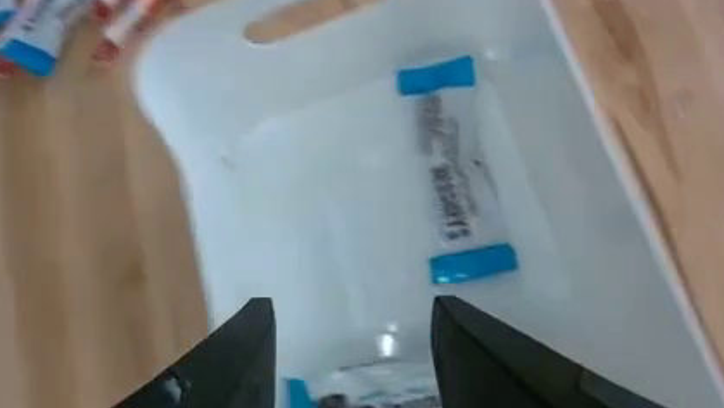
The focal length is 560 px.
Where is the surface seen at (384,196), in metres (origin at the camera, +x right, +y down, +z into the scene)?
(0.009, -0.003, 0.247)

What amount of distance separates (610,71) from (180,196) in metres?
0.20

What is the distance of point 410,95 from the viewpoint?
0.818ft

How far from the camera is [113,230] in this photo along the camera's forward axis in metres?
0.27

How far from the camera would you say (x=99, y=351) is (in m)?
0.26

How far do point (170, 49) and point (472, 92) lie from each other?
123mm

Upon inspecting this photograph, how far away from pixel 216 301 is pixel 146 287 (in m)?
0.08

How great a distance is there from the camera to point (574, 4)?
0.26 metres

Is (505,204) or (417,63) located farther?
(417,63)

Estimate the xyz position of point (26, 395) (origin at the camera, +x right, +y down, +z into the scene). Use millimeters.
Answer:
(-162, 92, 255)

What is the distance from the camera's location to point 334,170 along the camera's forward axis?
25.5 cm

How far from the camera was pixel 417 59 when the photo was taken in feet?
0.82

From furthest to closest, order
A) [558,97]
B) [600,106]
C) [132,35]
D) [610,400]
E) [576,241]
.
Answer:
[132,35] → [600,106] → [576,241] → [558,97] → [610,400]

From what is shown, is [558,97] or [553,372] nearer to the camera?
[553,372]

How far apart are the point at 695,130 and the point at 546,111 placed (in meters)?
0.08

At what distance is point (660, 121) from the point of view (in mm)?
242

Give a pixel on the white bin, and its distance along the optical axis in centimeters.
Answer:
(199, 151), 22.8 centimeters

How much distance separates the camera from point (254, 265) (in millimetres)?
245
